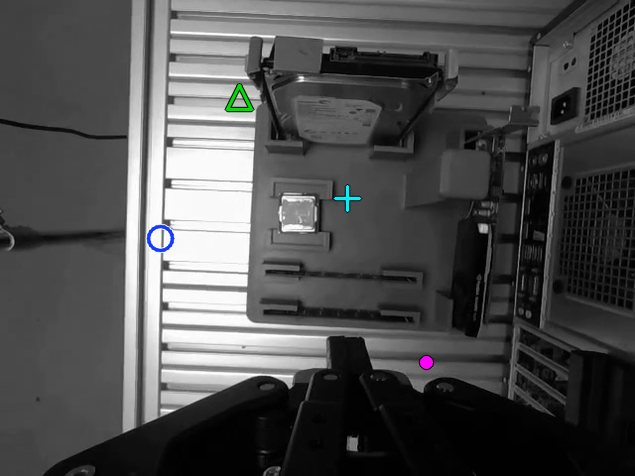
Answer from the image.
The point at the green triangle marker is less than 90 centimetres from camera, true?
yes
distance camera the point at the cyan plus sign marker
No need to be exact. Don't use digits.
thirty-seven centimetres
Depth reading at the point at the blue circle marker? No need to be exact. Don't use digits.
thirty-seven centimetres
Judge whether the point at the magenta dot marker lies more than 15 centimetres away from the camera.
yes
